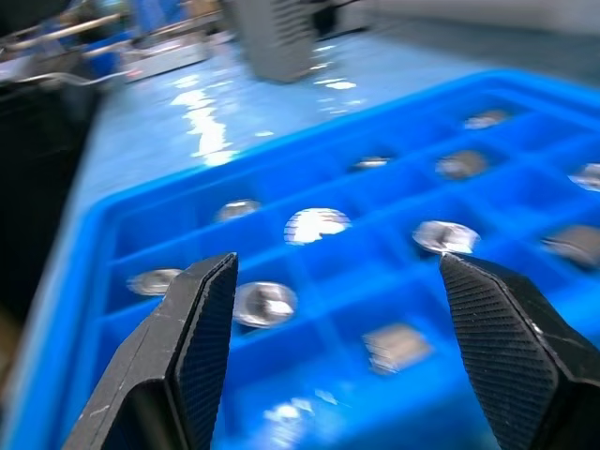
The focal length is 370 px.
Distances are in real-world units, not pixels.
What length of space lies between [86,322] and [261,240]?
3.90 inches

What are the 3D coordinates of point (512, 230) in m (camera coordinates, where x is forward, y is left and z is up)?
(0.179, -0.105, -0.002)

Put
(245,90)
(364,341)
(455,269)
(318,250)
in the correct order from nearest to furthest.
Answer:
(455,269) → (364,341) → (318,250) → (245,90)

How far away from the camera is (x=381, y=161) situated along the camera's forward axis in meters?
0.270

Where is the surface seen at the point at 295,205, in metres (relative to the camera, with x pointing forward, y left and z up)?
(0.224, 0.000, 0.013)

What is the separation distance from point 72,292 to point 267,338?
0.101m

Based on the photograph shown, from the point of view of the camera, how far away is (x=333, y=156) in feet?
0.893

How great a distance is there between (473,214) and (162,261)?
17.4cm

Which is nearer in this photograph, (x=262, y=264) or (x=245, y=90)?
(x=262, y=264)

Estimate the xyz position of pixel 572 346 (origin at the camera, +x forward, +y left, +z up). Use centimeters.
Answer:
(6.3, -4.7, -2.0)

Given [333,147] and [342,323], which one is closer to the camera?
[342,323]

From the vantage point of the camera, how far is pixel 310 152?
0.268 metres

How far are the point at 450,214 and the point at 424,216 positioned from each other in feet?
0.048

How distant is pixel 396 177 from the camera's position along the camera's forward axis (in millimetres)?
237

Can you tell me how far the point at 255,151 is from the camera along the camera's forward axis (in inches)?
10.05

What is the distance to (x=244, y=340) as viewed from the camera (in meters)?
0.156

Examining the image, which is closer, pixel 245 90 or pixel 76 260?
pixel 76 260

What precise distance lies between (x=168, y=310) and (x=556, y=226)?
18.6 centimetres

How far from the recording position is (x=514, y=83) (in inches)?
10.53

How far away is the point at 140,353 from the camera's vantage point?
64 millimetres

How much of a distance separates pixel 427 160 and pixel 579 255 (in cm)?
10.3

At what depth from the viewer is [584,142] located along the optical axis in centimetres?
22.1

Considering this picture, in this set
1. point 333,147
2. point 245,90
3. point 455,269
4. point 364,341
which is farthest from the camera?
point 245,90
